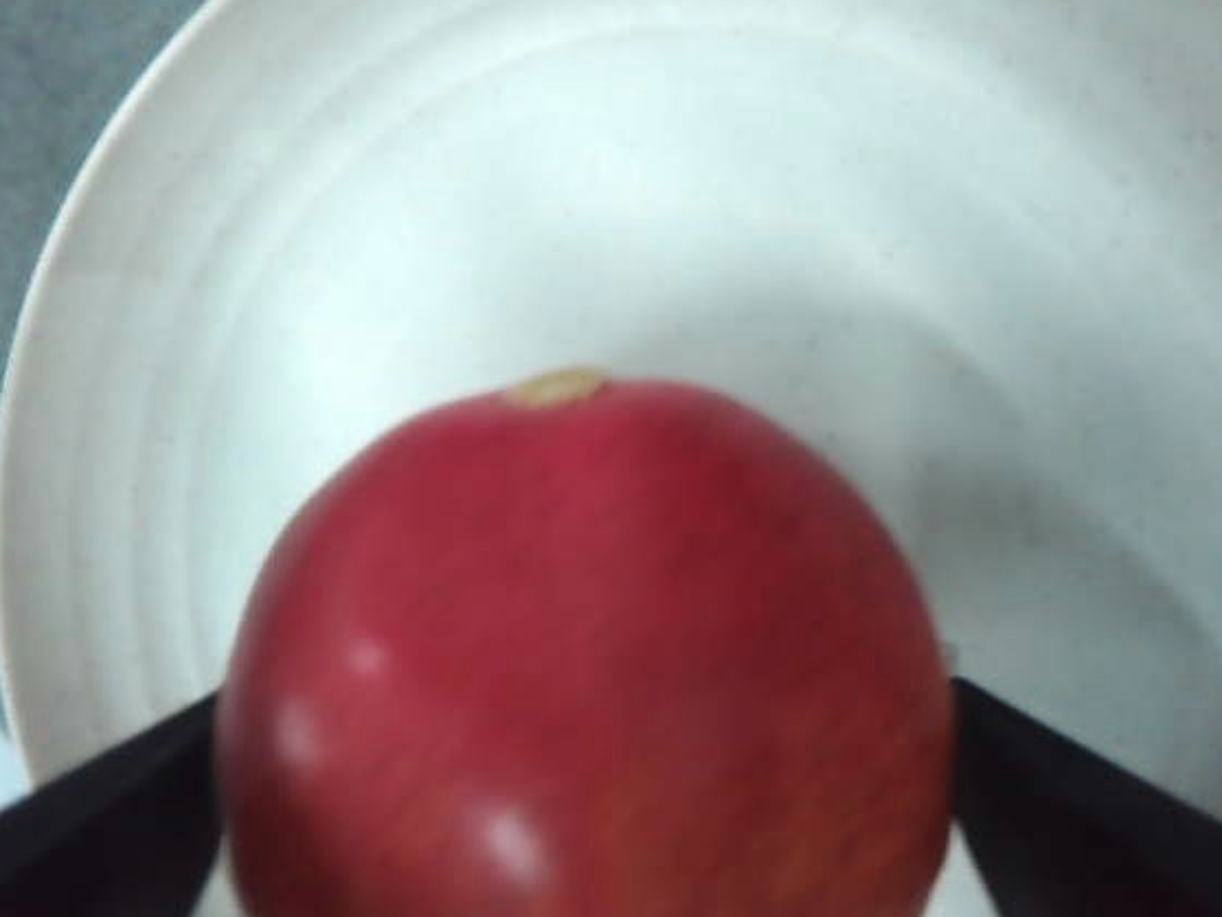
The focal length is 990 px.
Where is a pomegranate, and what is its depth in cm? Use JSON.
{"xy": [578, 676], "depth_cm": 7.9}
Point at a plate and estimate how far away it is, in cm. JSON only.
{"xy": [753, 218], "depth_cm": 13.6}
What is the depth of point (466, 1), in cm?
13.2
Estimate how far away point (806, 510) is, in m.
0.09
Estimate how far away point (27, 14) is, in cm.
17.6
